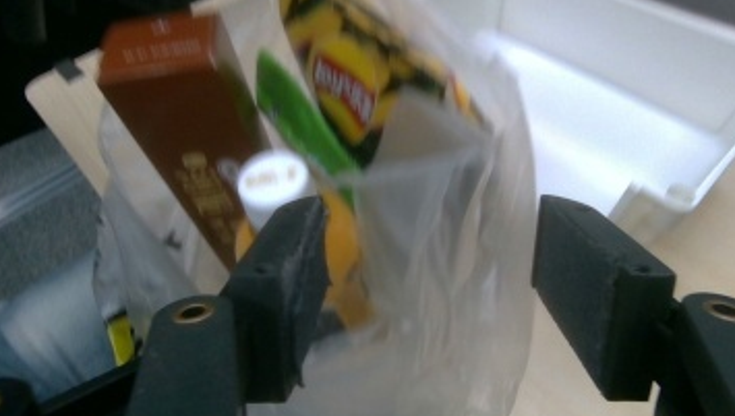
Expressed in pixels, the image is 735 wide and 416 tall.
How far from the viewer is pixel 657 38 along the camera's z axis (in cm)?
38.0

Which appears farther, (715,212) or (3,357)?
(3,357)

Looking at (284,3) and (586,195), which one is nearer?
(284,3)

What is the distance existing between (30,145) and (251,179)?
161.3 centimetres

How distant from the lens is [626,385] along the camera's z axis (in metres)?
0.073

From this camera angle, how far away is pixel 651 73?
1.305 feet

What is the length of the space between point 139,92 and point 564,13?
1.315 ft

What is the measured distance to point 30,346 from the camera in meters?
0.399

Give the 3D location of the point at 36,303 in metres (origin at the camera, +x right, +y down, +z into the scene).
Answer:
(-0.305, 0.088, 0.429)

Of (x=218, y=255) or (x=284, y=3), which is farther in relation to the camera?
(x=218, y=255)

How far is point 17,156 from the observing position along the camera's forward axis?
4.640 ft

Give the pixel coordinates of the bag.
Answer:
[439,261]

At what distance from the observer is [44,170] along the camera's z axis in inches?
54.03

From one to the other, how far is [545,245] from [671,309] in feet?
0.097

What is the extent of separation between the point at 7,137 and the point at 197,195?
1384mm

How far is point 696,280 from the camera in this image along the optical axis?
1.022ft

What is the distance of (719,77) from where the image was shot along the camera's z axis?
35.9cm

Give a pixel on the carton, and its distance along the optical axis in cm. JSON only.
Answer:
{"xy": [174, 119], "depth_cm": 22.2}

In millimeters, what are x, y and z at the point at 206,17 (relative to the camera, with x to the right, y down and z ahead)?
(-78, -93, 221)
